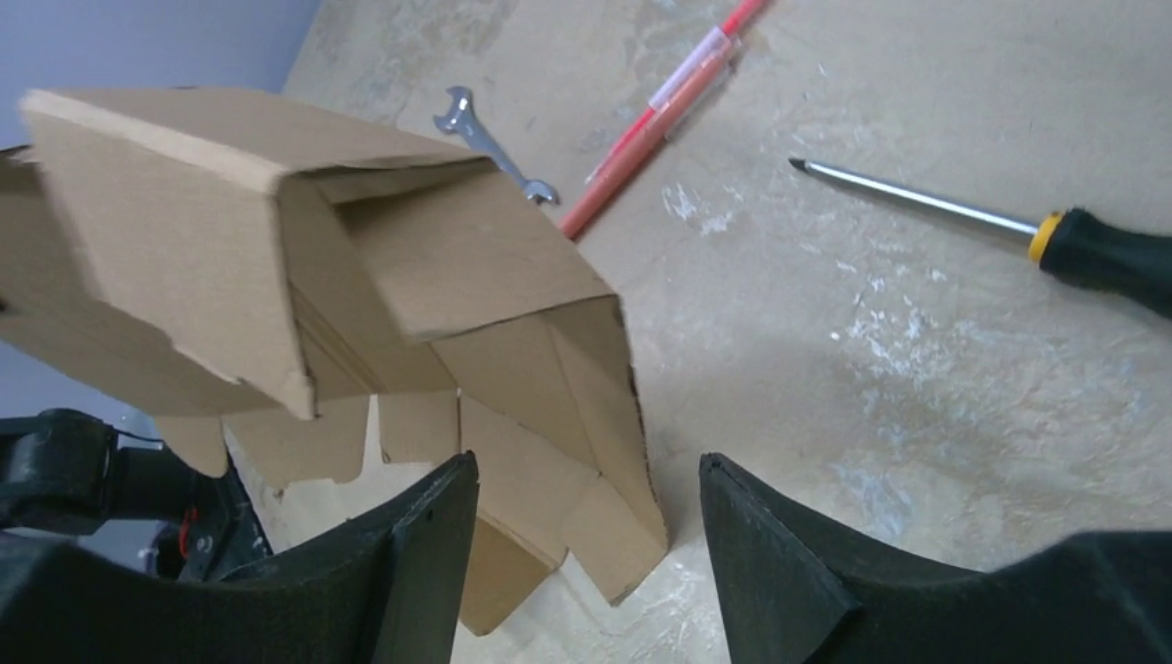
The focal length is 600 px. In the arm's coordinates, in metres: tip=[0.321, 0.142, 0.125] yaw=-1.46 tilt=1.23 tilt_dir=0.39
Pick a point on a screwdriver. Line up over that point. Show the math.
Screwdriver: at (1100, 256)
Where the gripper would land: (771, 479)
Offset right in the picture ≈ 0.113 m
Offset up in the picture ≈ 0.054 m
Picture right, in the arm's axes = (cos(yaw), sin(yaw)) = (cos(-1.46), sin(-1.46)) = (0.111, -0.994)
Picture up, in the arm's axes = (-sin(yaw), cos(yaw)) = (0.994, 0.111)
Move = offset right × picture right + offset up × picture up = 0.113 × (0.111, -0.994) + 0.054 × (0.994, 0.111) = (0.066, -0.106) m
Goal = tip + move = (0.321, 0.142) + (0.066, -0.106) = (0.387, 0.036) m
Distance to move = √(0.066² + (-0.106)²) = 0.125 m
Already lined up (within 0.02 m)? 0.125 ≥ 0.02, so no
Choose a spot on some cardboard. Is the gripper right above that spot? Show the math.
Cardboard: at (274, 262)
Where the gripper would land: (771, 479)
Offset right in the picture ≈ -0.018 m
Offset up in the picture ≈ 0.027 m
Picture right, in the arm's axes = (cos(yaw), sin(yaw)) = (cos(-1.46), sin(-1.46)) = (0.111, -0.994)
Picture up, in the arm's axes = (-sin(yaw), cos(yaw)) = (0.994, 0.111)
Move = offset right × picture right + offset up × picture up = -0.018 × (0.111, -0.994) + 0.027 × (0.994, 0.111) = (0.025, 0.021) m
Goal = tip + move = (0.321, 0.142) + (0.025, 0.021) = (0.346, 0.163) m
Distance to move = √(0.025² + 0.021²) = 0.033 m
Lined up (within 0.02 m)? 0.033 ≥ 0.02, so no
